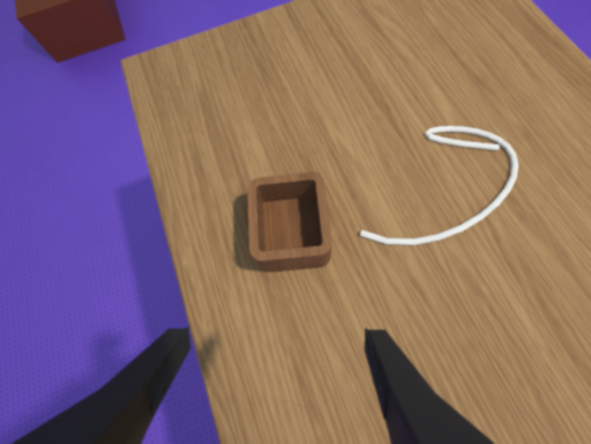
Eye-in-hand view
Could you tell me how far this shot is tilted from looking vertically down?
21 deg
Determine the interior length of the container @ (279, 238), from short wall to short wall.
6.9 cm
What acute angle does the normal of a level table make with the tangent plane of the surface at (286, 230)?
90 deg
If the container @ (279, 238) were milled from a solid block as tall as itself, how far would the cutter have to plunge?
4.1 cm
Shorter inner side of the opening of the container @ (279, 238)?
6.0 cm
